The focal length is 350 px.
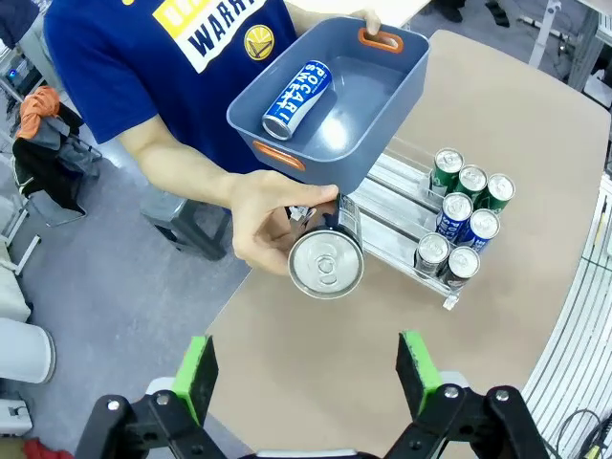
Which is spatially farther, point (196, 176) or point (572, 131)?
point (572, 131)

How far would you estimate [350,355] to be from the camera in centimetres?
61.5

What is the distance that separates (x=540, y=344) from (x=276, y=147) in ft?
1.97

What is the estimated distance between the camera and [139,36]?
1.229ft

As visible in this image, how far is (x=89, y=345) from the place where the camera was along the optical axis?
166.6 cm

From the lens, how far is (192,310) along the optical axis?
5.403 ft

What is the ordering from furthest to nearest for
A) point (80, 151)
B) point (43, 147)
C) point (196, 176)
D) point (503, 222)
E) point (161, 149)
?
point (80, 151) > point (43, 147) > point (503, 222) > point (161, 149) > point (196, 176)

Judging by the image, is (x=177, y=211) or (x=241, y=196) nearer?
(x=241, y=196)

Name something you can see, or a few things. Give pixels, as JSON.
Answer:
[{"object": "offered black aluminium can", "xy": [325, 265]}]

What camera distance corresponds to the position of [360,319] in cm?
63.6

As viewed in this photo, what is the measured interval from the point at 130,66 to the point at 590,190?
3.153 feet

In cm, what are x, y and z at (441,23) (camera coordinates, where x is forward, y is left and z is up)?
(210.4, -99.4, 154.9)

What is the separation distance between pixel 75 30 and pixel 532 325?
902 mm

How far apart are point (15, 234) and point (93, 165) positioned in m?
1.12

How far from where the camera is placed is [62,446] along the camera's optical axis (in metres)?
1.45

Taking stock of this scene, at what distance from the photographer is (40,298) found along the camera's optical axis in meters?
1.87

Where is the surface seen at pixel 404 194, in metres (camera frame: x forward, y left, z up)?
(0.703, -0.204, 0.078)

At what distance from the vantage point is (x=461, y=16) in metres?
2.04
